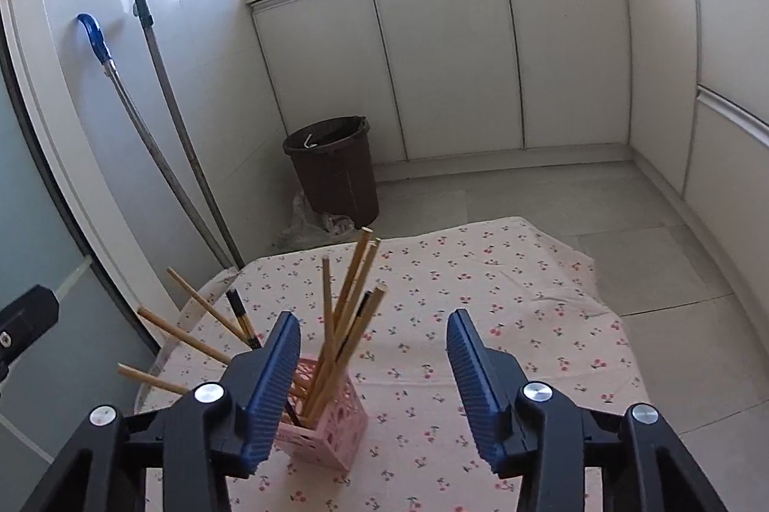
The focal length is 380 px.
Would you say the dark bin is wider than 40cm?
nope
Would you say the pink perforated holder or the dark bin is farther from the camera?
the dark bin
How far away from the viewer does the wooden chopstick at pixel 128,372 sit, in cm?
about 21.7cm
